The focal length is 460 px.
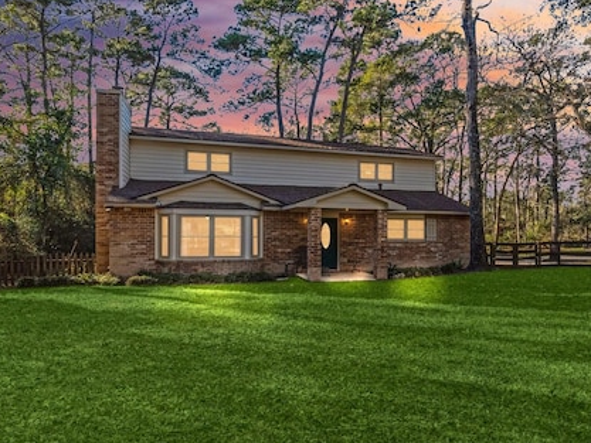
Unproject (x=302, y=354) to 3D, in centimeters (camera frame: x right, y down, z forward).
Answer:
(10, 169, 588)

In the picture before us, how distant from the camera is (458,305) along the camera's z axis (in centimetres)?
981

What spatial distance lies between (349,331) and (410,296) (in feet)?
15.4

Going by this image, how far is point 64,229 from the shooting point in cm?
2018

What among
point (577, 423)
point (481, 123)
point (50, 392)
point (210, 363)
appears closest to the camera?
point (577, 423)

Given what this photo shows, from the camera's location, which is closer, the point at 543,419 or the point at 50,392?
the point at 543,419

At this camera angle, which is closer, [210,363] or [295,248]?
[210,363]

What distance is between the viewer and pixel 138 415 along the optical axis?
399 cm

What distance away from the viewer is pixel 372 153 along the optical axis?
20677mm

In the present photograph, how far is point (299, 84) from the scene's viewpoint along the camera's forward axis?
35.1 metres

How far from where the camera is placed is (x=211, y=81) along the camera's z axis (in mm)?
36541

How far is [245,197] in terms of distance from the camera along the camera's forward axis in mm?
17104

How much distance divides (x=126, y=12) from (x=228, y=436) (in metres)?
35.9

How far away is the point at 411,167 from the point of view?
70.4ft

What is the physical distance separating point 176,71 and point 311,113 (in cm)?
1090

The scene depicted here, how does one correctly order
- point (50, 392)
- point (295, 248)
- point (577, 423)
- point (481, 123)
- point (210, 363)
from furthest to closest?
point (481, 123) → point (295, 248) → point (210, 363) → point (50, 392) → point (577, 423)

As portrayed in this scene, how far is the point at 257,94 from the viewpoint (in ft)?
116

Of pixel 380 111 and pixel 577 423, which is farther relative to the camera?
pixel 380 111

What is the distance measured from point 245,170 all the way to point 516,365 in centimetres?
1509

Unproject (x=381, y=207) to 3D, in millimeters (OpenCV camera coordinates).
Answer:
(3280, -538, 17260)

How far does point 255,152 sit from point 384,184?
241 inches

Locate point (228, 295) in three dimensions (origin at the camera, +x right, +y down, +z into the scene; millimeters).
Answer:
(-1705, 1915, 12191)

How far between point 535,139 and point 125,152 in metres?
18.1
